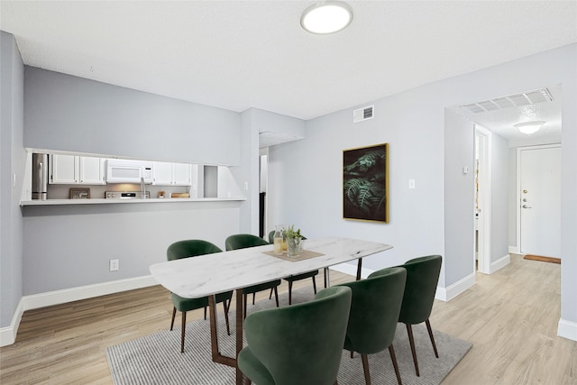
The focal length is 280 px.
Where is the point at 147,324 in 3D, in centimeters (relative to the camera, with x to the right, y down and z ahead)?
(-132, 123, 263)

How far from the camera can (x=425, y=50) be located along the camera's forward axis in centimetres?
254

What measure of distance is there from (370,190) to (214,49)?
263 cm

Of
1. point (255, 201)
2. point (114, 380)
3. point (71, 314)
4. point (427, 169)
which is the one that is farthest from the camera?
point (255, 201)

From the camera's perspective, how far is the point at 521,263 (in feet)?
16.3

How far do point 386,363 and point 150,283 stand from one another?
9.80 feet

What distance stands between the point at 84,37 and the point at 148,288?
9.17 ft

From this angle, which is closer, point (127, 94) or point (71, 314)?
point (71, 314)

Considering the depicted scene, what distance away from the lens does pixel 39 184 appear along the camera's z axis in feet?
12.6

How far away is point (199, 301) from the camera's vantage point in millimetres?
2133

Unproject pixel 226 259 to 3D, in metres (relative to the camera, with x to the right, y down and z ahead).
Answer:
(-0.46, 0.49, 2.08)

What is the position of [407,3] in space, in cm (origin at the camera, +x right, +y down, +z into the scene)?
(81, -128, 191)

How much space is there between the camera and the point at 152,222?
3.71 meters

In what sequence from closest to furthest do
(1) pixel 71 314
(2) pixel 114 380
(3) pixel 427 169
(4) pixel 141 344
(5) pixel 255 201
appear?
(2) pixel 114 380
(4) pixel 141 344
(1) pixel 71 314
(3) pixel 427 169
(5) pixel 255 201

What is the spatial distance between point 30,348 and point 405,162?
411cm

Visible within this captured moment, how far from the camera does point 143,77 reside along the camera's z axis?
126 inches

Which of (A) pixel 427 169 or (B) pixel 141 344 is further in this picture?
(A) pixel 427 169

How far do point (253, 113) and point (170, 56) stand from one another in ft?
5.57

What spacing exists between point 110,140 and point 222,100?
150 centimetres

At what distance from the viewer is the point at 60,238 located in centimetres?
307

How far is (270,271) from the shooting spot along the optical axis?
1.77 meters

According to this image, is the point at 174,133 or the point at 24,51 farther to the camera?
the point at 174,133

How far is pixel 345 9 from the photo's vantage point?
1900 mm
